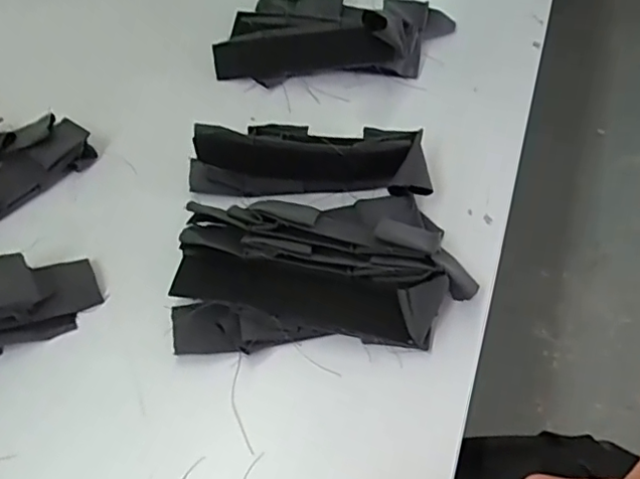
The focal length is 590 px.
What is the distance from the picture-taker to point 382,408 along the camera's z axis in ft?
1.367

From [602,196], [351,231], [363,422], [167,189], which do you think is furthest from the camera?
[602,196]

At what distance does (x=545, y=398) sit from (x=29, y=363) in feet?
3.431

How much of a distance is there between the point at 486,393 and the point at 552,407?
135 millimetres

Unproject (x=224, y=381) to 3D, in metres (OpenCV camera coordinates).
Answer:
(-0.067, 0.101, 0.421)

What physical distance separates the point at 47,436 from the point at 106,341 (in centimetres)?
7.5

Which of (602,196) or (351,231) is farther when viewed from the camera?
(602,196)

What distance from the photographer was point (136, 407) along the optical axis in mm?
414

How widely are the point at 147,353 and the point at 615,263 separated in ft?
4.313

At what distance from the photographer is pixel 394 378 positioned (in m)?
0.429

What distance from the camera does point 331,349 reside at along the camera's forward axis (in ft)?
1.436

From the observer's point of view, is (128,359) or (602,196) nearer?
(128,359)

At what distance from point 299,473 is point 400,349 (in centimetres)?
11.3

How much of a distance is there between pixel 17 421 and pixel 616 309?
1307 mm

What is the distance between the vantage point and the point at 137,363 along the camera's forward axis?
0.432m

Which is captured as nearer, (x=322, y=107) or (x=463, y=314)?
(x=463, y=314)

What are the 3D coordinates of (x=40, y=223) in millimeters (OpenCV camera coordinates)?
(-244, -14, 519)

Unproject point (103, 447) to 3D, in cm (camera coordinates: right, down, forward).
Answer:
(-14.6, 14.0, 40.0)

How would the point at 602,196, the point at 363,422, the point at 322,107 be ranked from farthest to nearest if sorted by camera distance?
the point at 602,196 → the point at 322,107 → the point at 363,422

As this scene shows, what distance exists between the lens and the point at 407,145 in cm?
50.6

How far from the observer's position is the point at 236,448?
0.398m

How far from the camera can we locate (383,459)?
396 mm

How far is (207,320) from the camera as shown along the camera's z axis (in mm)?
441
